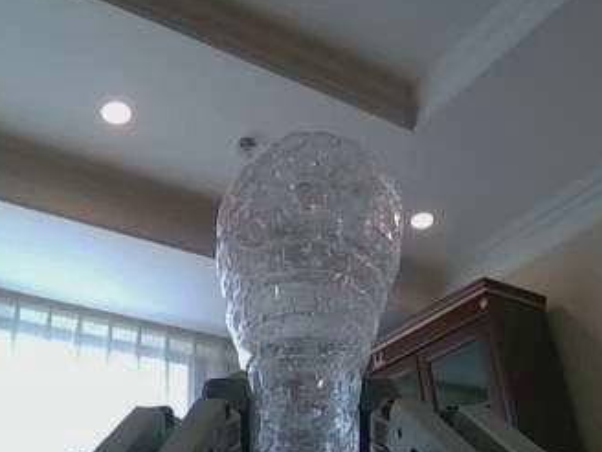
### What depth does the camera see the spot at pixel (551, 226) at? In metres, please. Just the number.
3.640

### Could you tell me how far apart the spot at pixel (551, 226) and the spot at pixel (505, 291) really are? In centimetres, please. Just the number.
51.9

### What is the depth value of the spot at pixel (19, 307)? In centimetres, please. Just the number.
381.3

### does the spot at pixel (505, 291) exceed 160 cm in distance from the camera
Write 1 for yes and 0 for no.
1

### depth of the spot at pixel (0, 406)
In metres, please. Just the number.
3.506

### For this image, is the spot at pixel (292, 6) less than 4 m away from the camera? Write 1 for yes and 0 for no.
1

